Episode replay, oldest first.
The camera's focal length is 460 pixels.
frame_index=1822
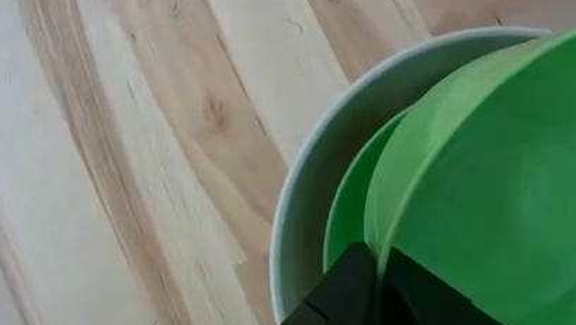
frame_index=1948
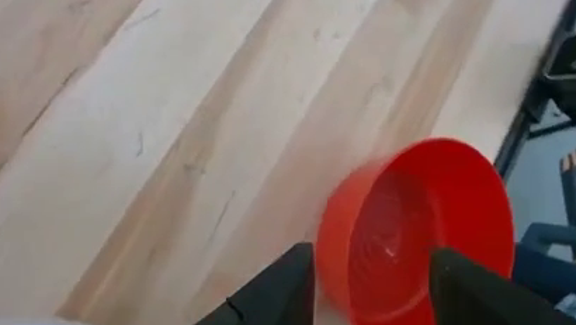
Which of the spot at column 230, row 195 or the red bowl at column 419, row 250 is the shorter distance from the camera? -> the spot at column 230, row 195
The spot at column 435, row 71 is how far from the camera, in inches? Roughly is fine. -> 11 in
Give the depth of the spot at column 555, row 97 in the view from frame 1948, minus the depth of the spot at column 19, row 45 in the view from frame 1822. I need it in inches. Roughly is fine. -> 3 in
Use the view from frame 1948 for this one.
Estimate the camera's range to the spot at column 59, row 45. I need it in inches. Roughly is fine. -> 7 in
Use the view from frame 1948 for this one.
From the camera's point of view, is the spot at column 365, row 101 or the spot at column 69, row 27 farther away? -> the spot at column 365, row 101
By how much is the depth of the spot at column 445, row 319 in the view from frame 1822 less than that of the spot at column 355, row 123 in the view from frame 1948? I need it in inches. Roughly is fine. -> 7 in
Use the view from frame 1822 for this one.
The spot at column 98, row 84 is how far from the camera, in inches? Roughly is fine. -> 9 in
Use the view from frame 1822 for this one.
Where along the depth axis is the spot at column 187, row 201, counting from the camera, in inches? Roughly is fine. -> 9 in
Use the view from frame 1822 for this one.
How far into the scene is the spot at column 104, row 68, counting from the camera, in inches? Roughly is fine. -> 9 in
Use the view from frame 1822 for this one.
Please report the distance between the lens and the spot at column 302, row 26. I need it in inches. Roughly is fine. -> 9 in
